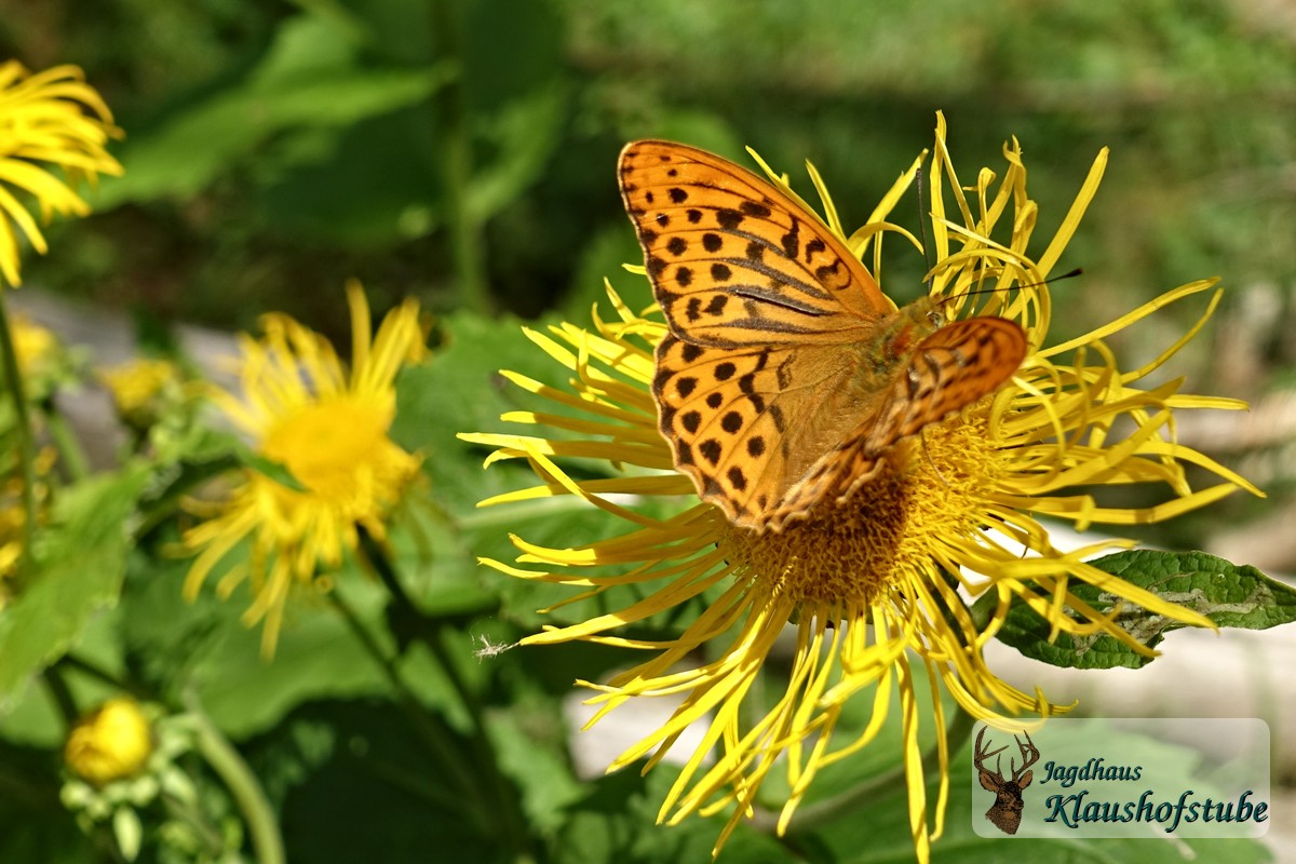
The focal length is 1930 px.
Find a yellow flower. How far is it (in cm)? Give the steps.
Location: (311, 454)
Edge pixels: (244, 619), (363, 296)
Size in pixels = sqrt((363 - 244)^2 + (619 - 296)^2) = 344 px
Physical size: about 6.2 cm
Distance from the camera = focal length * physical size / size in pixels = 1930 * 6.2 / 344 = 34.8 cm
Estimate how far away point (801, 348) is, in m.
0.252
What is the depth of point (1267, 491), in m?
0.429
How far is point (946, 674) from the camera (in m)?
0.237
